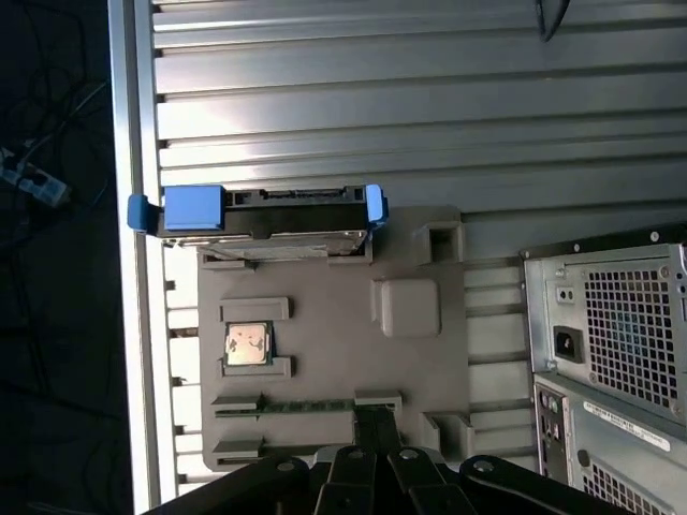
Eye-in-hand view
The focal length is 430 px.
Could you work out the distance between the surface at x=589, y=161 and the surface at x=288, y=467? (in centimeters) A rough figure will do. Roughly 37 centimeters.
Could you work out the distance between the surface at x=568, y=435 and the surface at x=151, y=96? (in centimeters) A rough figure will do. Roughly 42 centimeters.
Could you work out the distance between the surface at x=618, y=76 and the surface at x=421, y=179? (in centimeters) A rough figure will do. Roughly 20 centimeters.
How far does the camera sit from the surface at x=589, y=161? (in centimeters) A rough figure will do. Maybe 36 centimeters.
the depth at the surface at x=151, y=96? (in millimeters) Roughly 356 millimeters from the viewpoint.
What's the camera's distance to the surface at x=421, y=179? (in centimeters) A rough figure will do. Maybe 36 centimeters.
